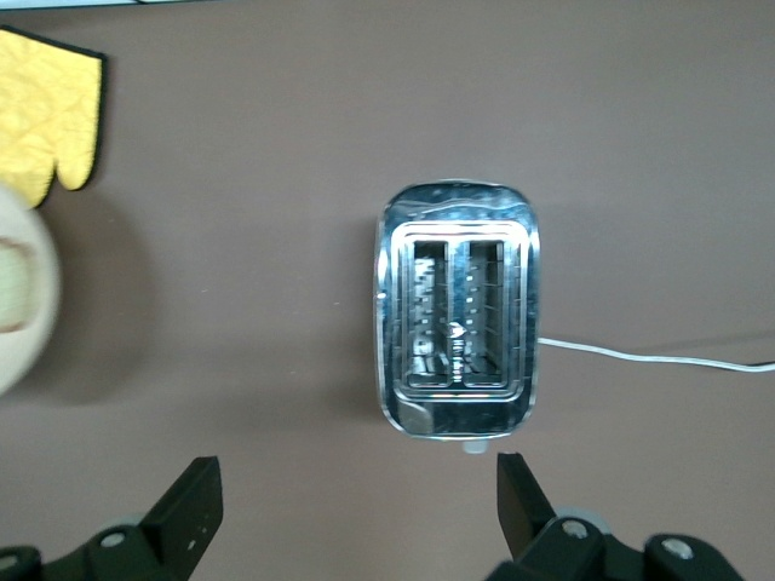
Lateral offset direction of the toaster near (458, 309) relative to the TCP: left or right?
right
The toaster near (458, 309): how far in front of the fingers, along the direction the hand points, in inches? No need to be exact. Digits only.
11
